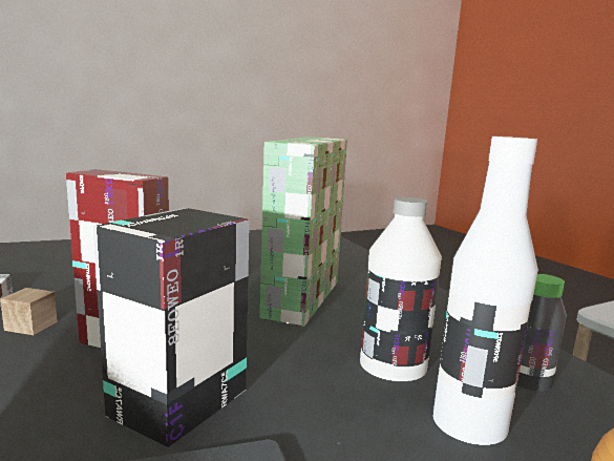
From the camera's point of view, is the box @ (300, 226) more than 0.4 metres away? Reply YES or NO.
YES
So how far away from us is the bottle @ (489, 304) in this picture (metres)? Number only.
0.357
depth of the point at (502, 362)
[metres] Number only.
0.366
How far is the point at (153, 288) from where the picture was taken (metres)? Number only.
0.336
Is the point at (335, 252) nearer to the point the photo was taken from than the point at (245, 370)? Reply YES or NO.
NO
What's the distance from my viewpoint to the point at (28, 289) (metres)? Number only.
0.553
